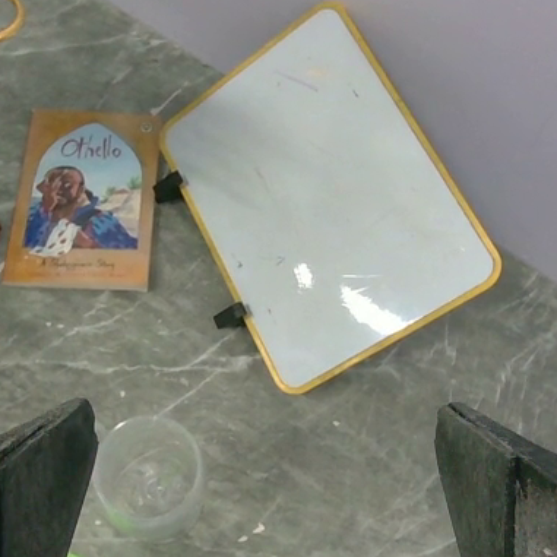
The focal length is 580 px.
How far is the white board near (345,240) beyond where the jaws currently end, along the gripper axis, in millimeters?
Approx. 296 mm.
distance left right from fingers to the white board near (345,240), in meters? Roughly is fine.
Right 0.05 m.
